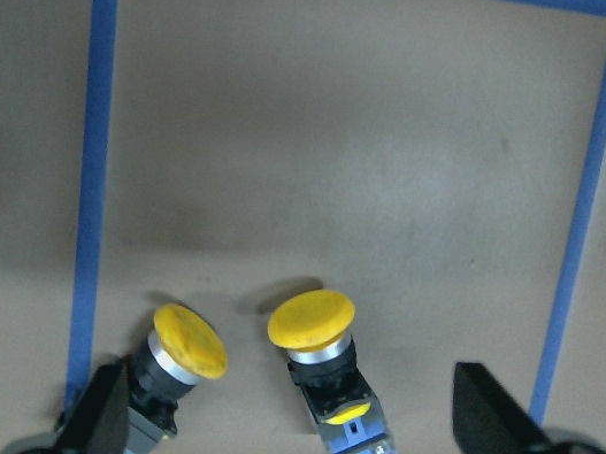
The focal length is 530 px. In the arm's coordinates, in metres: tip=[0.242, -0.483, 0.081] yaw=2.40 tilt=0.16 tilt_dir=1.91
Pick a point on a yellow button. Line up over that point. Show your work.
Yellow button: pixel (188, 338)
Spot straight below the gripper: (252, 273)
Error right in the picture ≈ -0.030 m
Error up in the picture ≈ -0.016 m
Picture right, in the arm's axes = (cos(yaw), sin(yaw)) = (cos(2.40), sin(2.40)) = (-0.737, 0.675)
Picture up, in the arm's axes = (-sin(yaw), cos(yaw)) = (-0.675, -0.737)
Move = error right · picture right + error up · picture up = -0.030 · (-0.737, 0.675) + (-0.016) · (-0.675, -0.737) = (0.033, -0.008) m
New position = tip + move = (0.242, -0.483) + (0.033, -0.008) = (0.275, -0.491) m
Distance to move = √(0.033² + (-0.008)²) = 0.034 m
Lined up before moving (within 0.02 m)? 0.034 ≥ 0.02, so no
